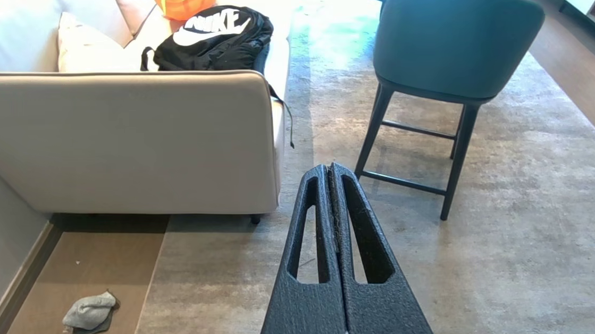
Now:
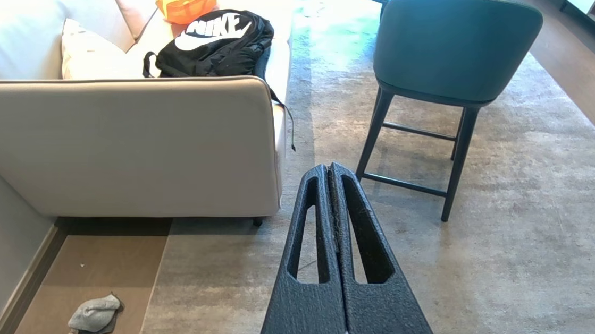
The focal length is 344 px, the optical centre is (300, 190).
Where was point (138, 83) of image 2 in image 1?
[136, 76]
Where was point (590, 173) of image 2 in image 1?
[589, 173]
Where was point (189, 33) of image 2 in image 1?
[188, 29]
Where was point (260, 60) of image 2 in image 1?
[259, 56]
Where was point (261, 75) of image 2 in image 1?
[260, 71]
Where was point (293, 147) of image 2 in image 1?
[292, 145]
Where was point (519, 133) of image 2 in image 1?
[518, 132]
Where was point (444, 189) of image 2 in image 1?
[443, 187]
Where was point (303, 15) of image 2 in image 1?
[303, 13]
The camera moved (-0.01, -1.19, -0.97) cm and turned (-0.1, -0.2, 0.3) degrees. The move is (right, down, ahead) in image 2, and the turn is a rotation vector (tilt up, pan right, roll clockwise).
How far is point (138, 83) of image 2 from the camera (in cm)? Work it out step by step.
Same point in image 1: (136, 76)
Lens distortion: small
With the camera's turn undone = (136, 76) rotated by (0.1, 0.2, -0.3) degrees = (137, 76)
Parallax in y = 76 - 83 = -7 px, too small to triangulate
Depth ≈ 80.0 cm
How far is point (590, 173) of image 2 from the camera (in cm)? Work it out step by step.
Same point in image 1: (589, 173)
Lens distortion: small
With the camera's turn undone = (589, 173) rotated by (0.1, 0.2, -0.3) degrees = (591, 171)
Parallax in y = 171 - 173 = -2 px, too small to triangulate
Depth ≈ 149.4 cm
